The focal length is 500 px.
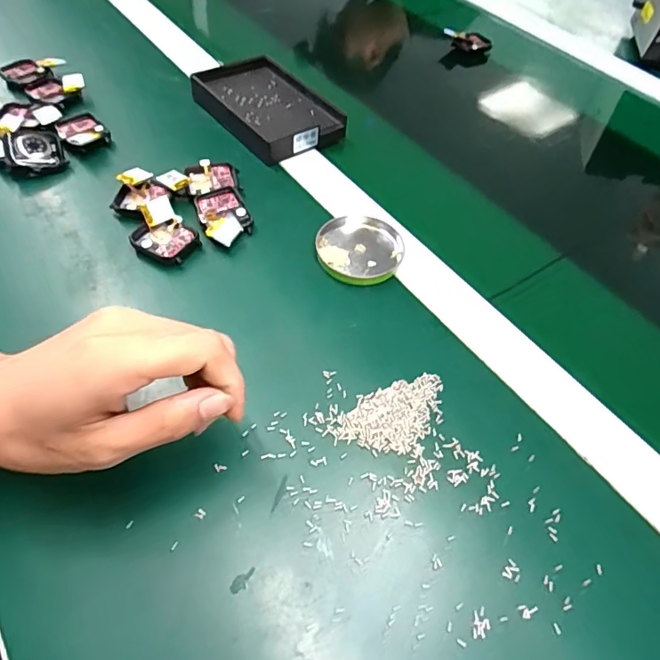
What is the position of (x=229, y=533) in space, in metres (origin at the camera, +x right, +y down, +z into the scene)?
(-0.052, 0.106, 0.258)

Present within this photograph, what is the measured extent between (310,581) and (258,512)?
0.044 meters

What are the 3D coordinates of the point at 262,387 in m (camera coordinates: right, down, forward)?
(-0.042, 0.036, 0.313)

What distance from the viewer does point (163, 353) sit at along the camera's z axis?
20.5cm

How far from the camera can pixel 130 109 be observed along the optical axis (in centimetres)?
47.6

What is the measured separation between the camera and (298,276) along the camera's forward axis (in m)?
0.361

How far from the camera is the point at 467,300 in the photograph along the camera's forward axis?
35.3 centimetres

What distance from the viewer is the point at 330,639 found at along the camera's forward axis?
232mm

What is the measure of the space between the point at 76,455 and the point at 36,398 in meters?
0.029

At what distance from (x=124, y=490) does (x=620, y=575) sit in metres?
0.263

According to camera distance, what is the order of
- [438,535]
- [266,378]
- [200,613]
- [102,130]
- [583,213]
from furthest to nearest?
[583,213] > [102,130] > [266,378] > [438,535] > [200,613]

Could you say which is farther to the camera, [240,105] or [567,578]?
[240,105]

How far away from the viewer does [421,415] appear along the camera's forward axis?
301mm

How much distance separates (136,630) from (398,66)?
150.9 centimetres

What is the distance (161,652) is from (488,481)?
18.5 cm

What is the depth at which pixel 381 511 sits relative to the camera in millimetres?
268

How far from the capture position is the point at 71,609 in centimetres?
22.9

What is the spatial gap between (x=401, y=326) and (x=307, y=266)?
84 mm

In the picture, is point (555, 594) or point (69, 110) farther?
point (69, 110)

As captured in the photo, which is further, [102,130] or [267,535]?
[102,130]

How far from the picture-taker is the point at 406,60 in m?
1.399

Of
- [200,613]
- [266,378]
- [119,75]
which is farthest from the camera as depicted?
[119,75]

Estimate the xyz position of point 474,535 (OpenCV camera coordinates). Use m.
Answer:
(0.077, 0.109, 0.263)
